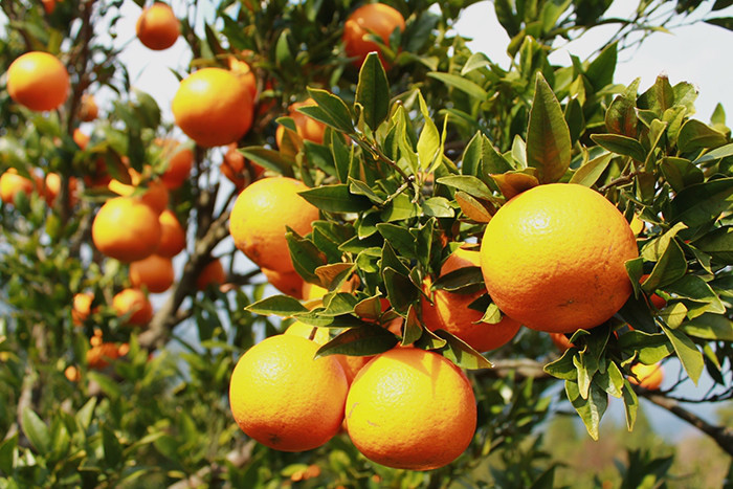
Tell me how wide the green leaf located at <548, 135> is. Use cm. Round it. Don't use digits.
Answer:
Two centimetres.
In this image, is the orange fruit located at <558, 259> narrower than 6 centimetres?
Answer:
No.
Quick check: how far is the green leaf located at <548, 135> from the orange fruit located at <558, 259>? Use cm. Round it. Don't use digits.
Answer:
Seven centimetres.
what depth is the green leaf located at <548, 135> at
Use cm. Round it. Don't use digits.
Answer:
Forty-three centimetres.
Give the depth of the orange fruit located at <558, 259> relative to the camera. Use cm. Round it. Don't use digits.
Answer:
Forty centimetres.
